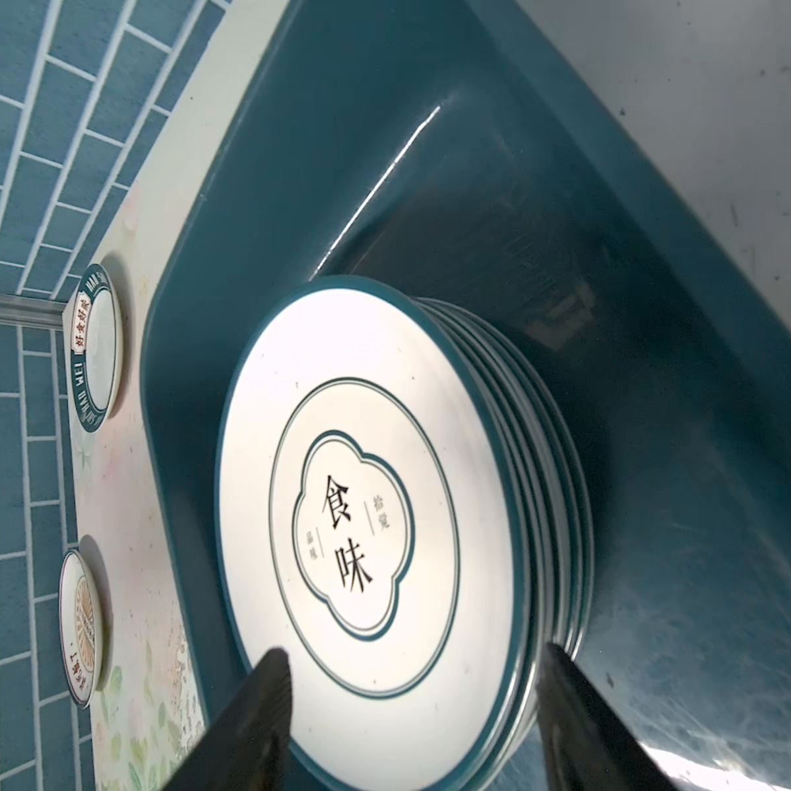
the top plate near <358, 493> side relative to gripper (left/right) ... left
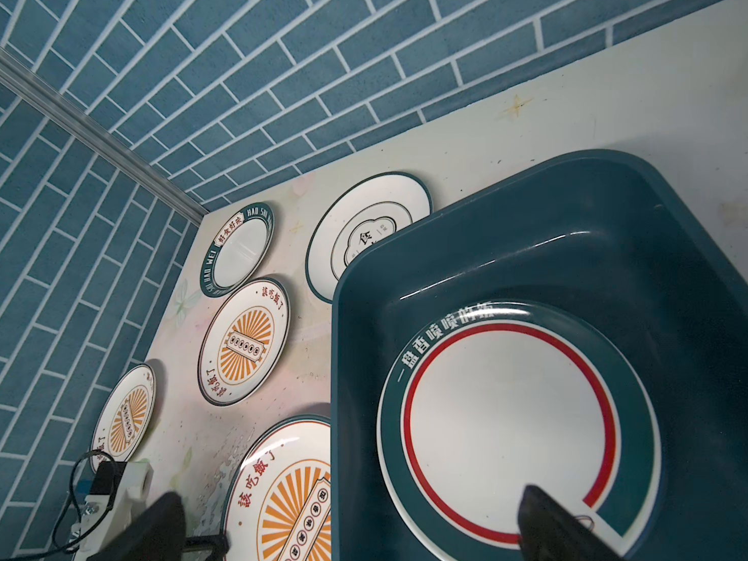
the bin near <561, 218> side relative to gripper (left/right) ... right
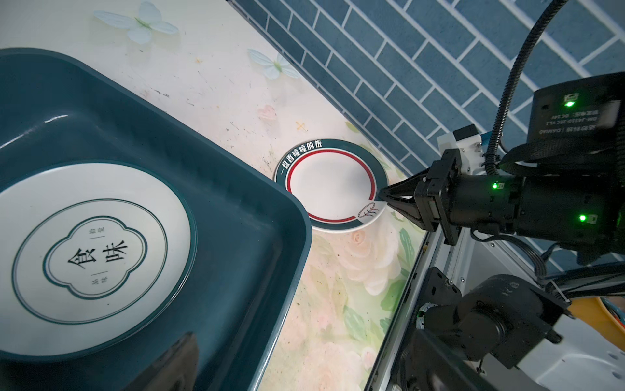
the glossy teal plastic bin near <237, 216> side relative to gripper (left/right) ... left
